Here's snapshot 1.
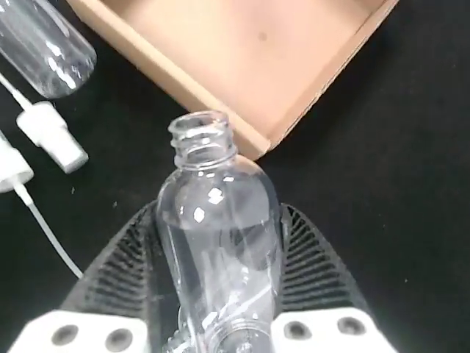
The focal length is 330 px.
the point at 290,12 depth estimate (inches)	9.6
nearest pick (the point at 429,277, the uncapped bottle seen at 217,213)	uncapped bottle seen at 217,213
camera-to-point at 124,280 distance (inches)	3.6
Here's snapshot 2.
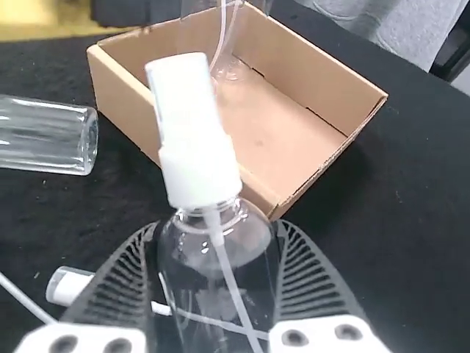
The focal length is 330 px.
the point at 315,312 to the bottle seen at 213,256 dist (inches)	1.2
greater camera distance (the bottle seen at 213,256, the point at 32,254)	point at 32,254
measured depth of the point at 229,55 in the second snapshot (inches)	11.6
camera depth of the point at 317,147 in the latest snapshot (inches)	10.9
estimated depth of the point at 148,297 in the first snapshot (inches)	3.5
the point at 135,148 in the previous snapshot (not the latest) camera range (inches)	8.8
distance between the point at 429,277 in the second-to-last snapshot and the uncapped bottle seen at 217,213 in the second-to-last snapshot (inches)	7.7
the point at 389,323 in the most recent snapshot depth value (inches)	8.0
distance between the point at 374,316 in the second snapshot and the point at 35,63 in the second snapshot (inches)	12.0
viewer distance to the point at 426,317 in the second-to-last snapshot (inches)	9.0
